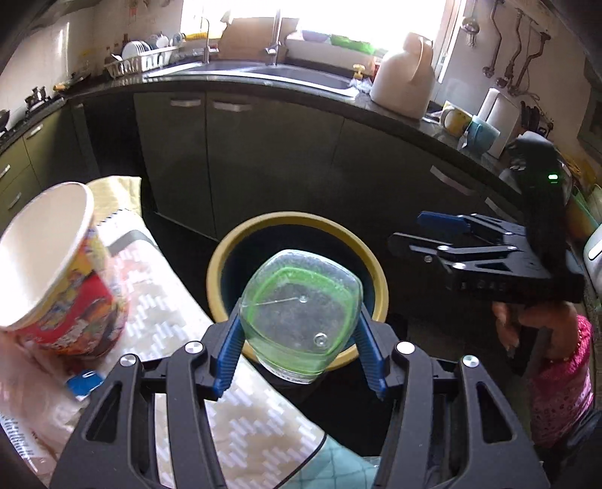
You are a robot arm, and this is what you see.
Prompt: Work out whether pixel (267, 99) or the patterned cloth at (181, 320) is the more distant one. Answer in a sentence.
Response: Of pixel (267, 99) and the patterned cloth at (181, 320), the more remote from the camera is pixel (267, 99).

Prompt: How far is the green label at (301, 312) from me, looking through this camera? No need to be exact. Answer in a sentence.
Response: The distance between the lens and the green label at (301, 312) is 3 inches.

Prompt: Between the yellow-rimmed trash bin at (222, 245) and pixel (449, 268), which is further from where the shot was taken? Answer in a sentence.
Response: Depth comparison of pixel (449, 268) and the yellow-rimmed trash bin at (222, 245): the farther is the yellow-rimmed trash bin at (222, 245).

Prompt: Based on this photo, what's the distance between the patterned cloth at (181, 320) and the yellow-rimmed trash bin at (222, 245)? No need to be exact. Answer in a sentence.
Response: The distance of the patterned cloth at (181, 320) from the yellow-rimmed trash bin at (222, 245) is about 5 inches.

Prompt: Looking at this photo, what's the depth of pixel (235, 266)? No need to be exact. Tell me briefly.
Response: The camera is separated from pixel (235, 266) by 12 inches.

Prompt: Estimate how far from the lens pixel (316, 202) is. No need to be exact. Tell me briefly.
Response: The z-distance from the camera to pixel (316, 202) is 26 inches.

Prompt: Work out how far pixel (267, 99) is from the green label at (301, 312). No need to be exact. Answer in a sentence.
Response: The distance of pixel (267, 99) from the green label at (301, 312) is about 22 inches.

Prompt: Pixel (482, 319) vs pixel (376, 306), which is nearer the lens? Answer in a sentence.
Response: The nearer to the camera, of pixel (482, 319) and pixel (376, 306), is pixel (376, 306).

